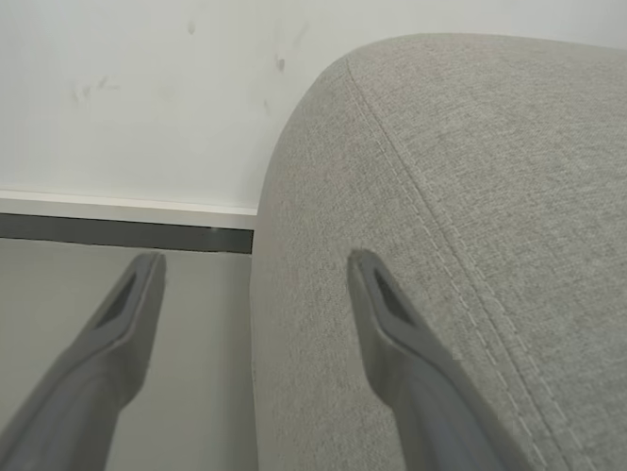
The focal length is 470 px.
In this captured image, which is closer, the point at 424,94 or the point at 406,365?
the point at 406,365

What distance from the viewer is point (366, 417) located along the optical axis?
5.54 inches

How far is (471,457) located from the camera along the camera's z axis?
6.3 cm

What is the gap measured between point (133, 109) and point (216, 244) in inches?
7.34

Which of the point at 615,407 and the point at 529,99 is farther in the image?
the point at 529,99

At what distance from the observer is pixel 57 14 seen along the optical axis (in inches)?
15.59

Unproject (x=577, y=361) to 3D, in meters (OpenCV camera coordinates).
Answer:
(0.062, 0.030, 0.112)

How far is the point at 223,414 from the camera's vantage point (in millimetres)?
415

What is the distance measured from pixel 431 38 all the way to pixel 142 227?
0.388 m

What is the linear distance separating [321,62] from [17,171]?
13.71 inches

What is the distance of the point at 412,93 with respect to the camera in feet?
0.747

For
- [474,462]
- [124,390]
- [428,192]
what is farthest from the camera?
[428,192]

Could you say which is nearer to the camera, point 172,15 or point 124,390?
point 124,390

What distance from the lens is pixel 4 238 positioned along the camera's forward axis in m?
0.513

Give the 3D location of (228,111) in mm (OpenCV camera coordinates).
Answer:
(-88, -128, 473)

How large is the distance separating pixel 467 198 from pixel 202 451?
1.107ft

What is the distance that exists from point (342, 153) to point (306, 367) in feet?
0.345

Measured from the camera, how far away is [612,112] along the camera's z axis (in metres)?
0.197

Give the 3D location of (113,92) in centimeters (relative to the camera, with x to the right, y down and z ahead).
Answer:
(-19.9, -14.3, 44.5)

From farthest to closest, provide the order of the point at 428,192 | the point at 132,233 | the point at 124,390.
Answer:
the point at 132,233, the point at 428,192, the point at 124,390

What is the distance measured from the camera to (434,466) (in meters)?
0.065

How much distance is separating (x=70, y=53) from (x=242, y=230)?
26.0 cm

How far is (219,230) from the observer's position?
553 millimetres
